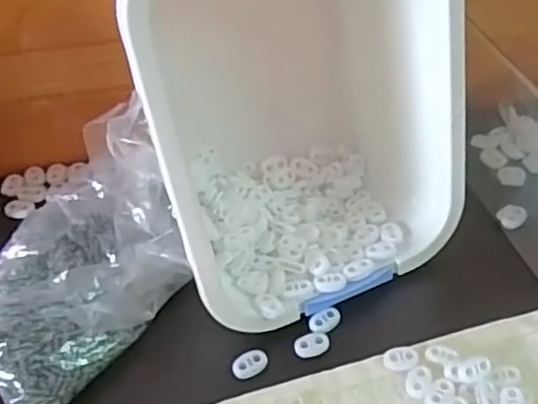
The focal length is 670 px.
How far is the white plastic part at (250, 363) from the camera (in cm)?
42.7
